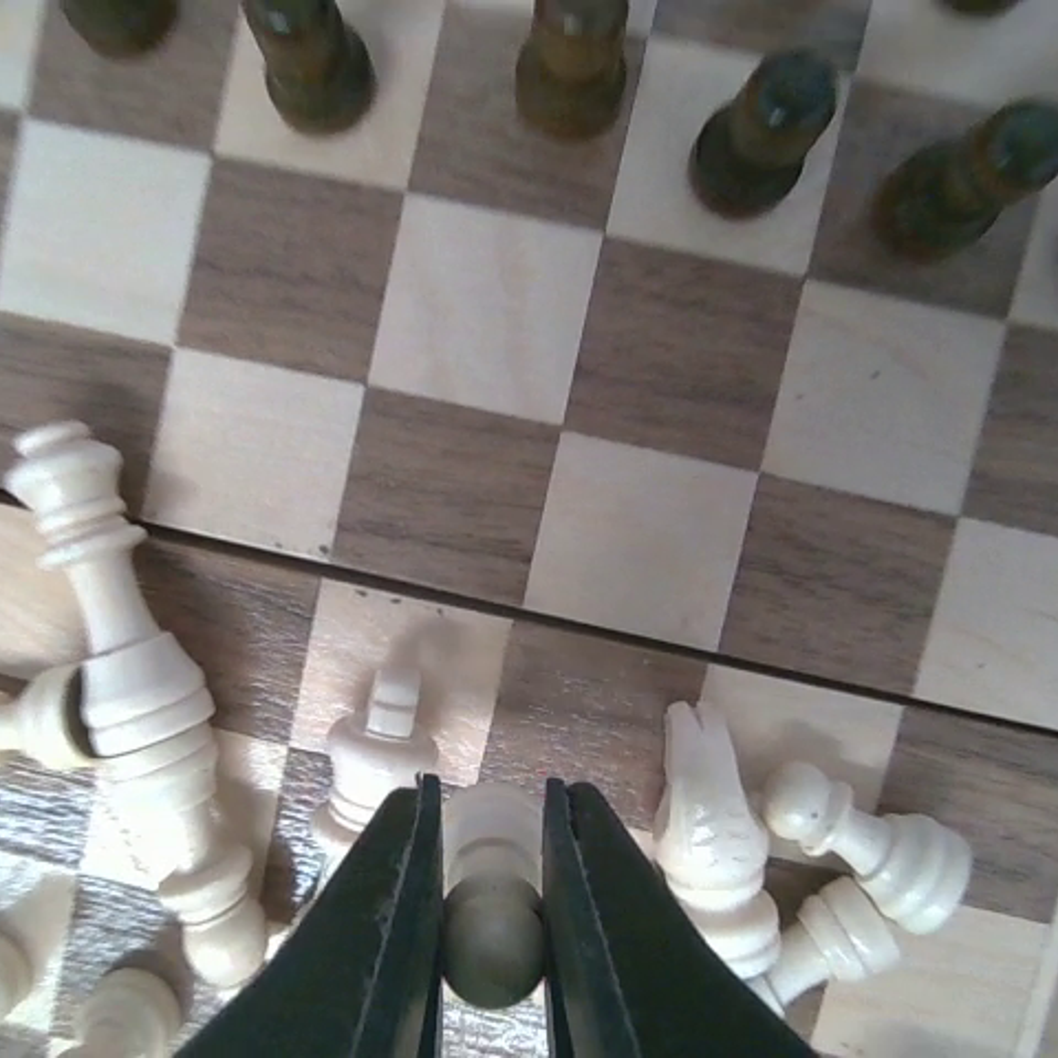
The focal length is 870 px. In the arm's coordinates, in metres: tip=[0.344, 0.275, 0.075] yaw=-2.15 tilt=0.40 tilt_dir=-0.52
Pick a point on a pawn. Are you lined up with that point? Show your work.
Pawn: pixel (752, 144)
Where the gripper would land: (493, 805)
Gap right in the picture ≈ 0.033 m
Gap up in the picture ≈ 0.081 m
Picture right, in the arm's axes = (cos(yaw), sin(yaw)) = (cos(-2.15), sin(-2.15)) = (-0.547, -0.837)
Picture up, in the arm's axes = (-sin(yaw), cos(yaw)) = (0.837, -0.547)
Move = gap right × picture right + gap up × picture up = 0.033 × (-0.547, -0.837) + 0.081 × (0.837, -0.547) = (0.050, -0.072) m
Target = tip + move = (0.344, 0.275) + (0.050, -0.072) = (0.394, 0.203) m
Length of the move = √(0.050² + (-0.072)²) = 0.088 m
Lined up (within 0.02 m)? 0.088 ≥ 0.02, so no
